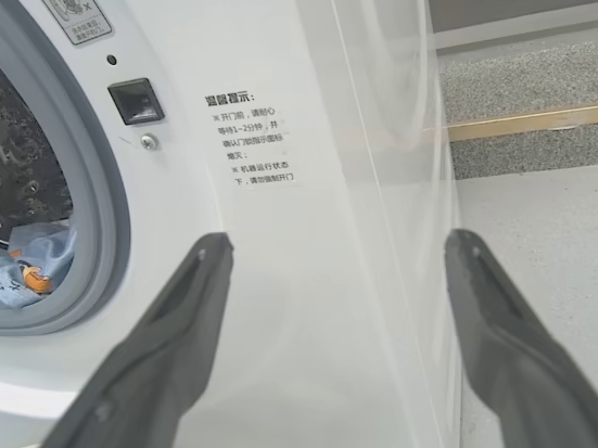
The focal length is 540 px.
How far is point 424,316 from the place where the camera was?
390 mm

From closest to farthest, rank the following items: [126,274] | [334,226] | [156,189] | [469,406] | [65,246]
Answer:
[334,226] → [156,189] → [126,274] → [65,246] → [469,406]

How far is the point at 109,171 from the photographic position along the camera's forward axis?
304mm

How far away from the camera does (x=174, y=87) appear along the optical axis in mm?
255

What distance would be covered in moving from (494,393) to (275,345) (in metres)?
0.25

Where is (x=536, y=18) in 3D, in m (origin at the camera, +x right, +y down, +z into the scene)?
(0.486, -0.419, 1.025)

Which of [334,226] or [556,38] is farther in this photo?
[556,38]

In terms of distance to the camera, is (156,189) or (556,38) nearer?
(156,189)

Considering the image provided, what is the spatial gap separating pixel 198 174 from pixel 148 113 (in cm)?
4.0

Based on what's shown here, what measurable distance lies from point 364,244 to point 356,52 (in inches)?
3.87

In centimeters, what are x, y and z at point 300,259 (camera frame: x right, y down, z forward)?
(0.1, 1.8, 28.0)

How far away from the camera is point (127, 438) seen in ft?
0.23

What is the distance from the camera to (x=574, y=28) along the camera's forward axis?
3.252 ft

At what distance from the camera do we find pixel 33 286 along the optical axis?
411mm

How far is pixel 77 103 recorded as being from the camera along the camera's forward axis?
0.917ft

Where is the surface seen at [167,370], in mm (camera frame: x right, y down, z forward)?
(-19, 21, 80)

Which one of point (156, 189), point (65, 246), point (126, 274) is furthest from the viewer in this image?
point (65, 246)

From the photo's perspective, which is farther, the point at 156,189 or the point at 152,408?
the point at 156,189

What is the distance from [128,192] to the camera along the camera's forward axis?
0.31 m

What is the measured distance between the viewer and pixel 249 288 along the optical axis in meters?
0.30

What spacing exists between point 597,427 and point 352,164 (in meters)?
0.20

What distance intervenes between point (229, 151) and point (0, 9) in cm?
12.8

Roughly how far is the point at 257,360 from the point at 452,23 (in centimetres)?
97.1
